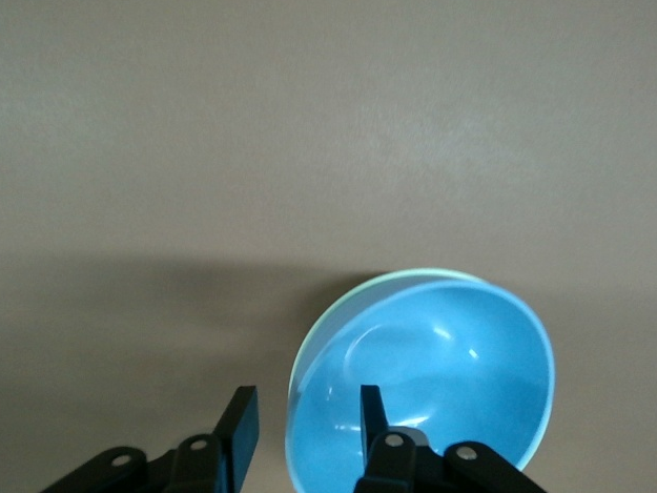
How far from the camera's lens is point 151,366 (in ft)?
0.829

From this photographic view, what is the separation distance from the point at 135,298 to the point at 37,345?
0.068 m

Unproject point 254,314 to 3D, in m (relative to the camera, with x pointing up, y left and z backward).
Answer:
(-0.042, 0.045, -0.250)

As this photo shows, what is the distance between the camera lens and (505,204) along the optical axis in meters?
0.244

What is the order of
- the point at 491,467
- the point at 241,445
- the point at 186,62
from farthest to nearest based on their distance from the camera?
the point at 186,62 > the point at 241,445 > the point at 491,467

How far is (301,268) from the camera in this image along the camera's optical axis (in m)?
0.247

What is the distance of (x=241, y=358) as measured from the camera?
9.96 inches

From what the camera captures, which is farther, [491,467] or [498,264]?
[498,264]

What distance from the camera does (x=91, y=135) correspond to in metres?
0.236

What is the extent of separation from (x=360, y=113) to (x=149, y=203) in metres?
0.134

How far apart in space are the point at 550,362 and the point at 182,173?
226 millimetres

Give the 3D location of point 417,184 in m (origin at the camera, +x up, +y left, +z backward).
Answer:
(0.037, -0.053, -0.242)

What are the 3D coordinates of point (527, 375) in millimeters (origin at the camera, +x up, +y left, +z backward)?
(-68, -104, -210)

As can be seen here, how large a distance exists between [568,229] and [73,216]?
0.298 m

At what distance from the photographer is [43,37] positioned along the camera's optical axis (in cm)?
23.0

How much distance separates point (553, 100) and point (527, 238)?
82mm

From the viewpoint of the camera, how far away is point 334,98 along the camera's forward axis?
23.6 centimetres

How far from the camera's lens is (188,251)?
0.803ft

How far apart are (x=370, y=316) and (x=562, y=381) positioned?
138 millimetres

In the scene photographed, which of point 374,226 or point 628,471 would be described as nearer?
point 374,226

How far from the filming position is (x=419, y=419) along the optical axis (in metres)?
0.235

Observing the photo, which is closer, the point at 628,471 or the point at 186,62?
the point at 186,62

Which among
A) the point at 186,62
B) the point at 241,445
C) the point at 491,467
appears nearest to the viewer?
the point at 491,467
